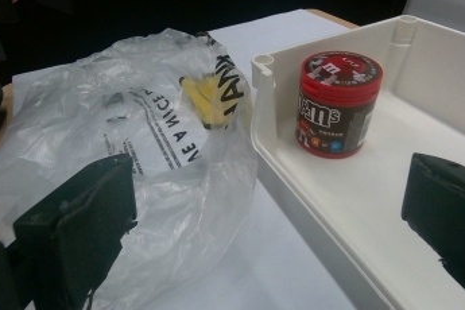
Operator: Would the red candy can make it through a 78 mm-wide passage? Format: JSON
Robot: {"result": true}
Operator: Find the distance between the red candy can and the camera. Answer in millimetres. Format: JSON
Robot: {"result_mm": 223}
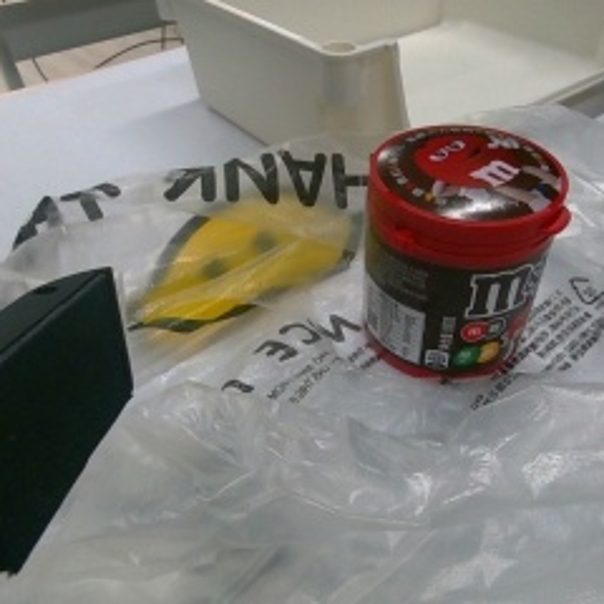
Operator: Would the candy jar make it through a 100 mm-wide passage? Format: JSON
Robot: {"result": true}
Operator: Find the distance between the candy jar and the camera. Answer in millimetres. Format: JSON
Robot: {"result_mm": 164}
